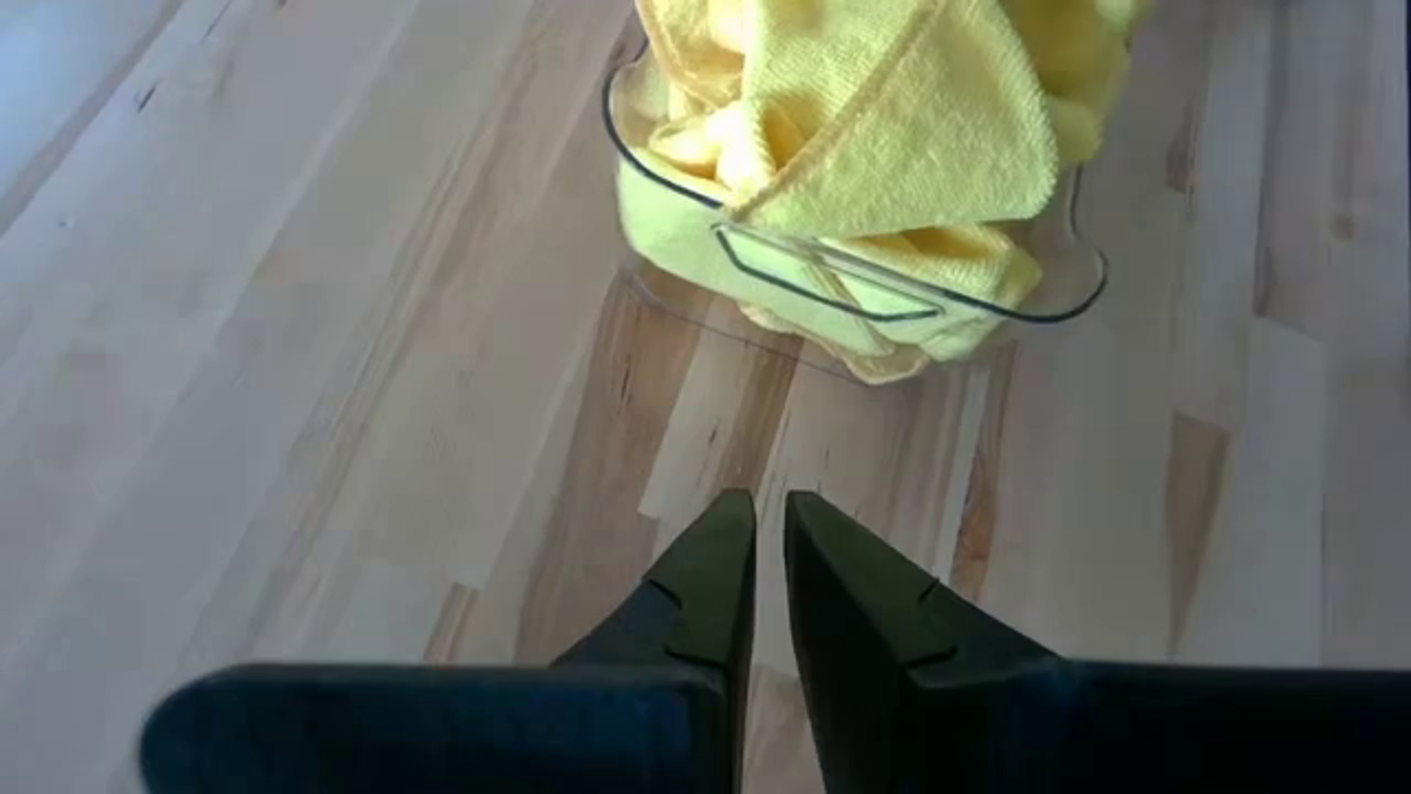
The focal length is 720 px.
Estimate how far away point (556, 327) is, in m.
0.302
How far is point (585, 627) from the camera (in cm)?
27.0
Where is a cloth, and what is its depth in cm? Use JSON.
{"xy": [874, 124], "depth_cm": 18.3}
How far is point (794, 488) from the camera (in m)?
0.300
